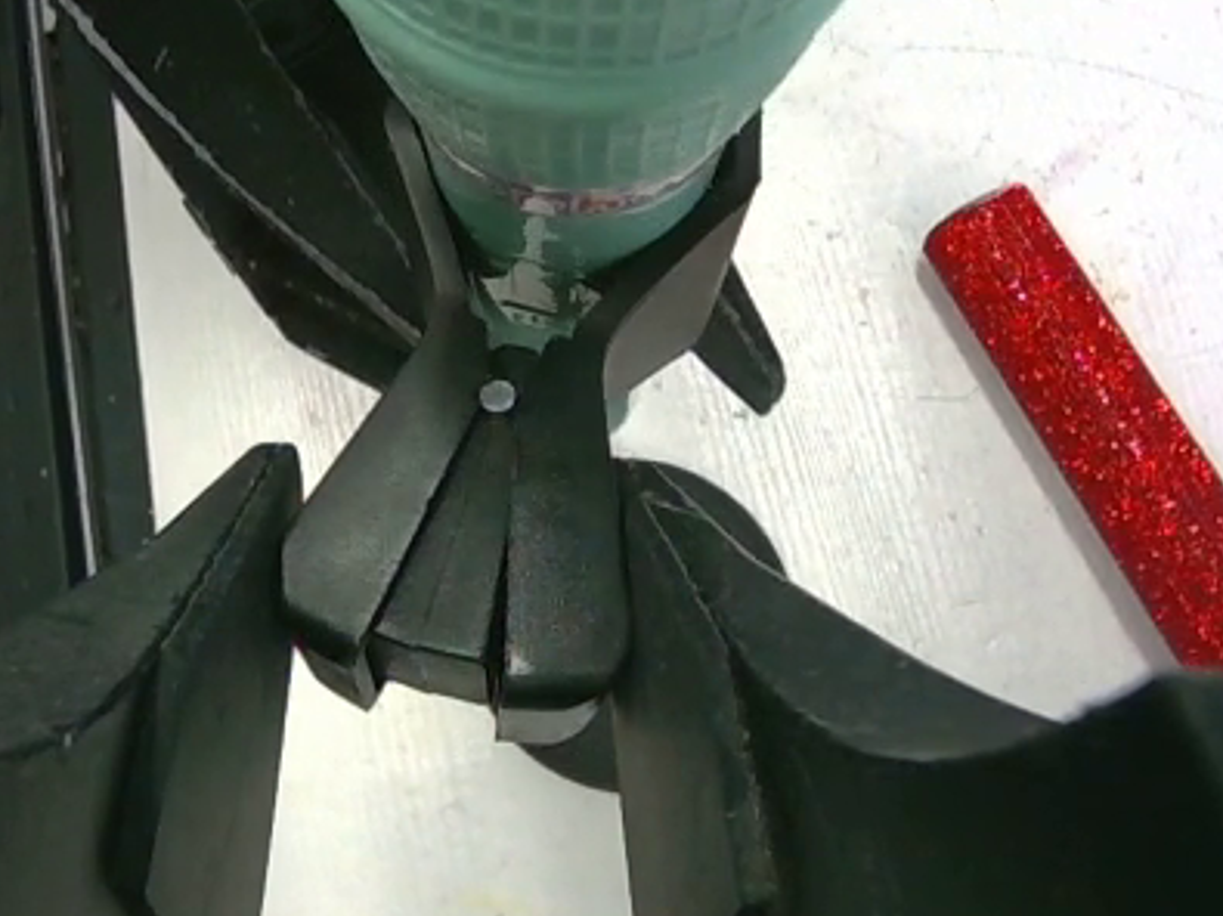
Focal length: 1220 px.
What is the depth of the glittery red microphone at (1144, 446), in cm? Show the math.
Physical size ≈ 3.8 cm
Opposite edges: (1075, 492), (1183, 421)
Apparent size = √((1183 − 1075)² + (492 − 421)²) = 129 px
Distance from the camera = focal length × physical size / apparent size = 1220 × 3.8 / 129 = 35.9 cm
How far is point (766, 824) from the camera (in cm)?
6.9
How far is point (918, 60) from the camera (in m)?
0.45
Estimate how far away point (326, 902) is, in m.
0.41
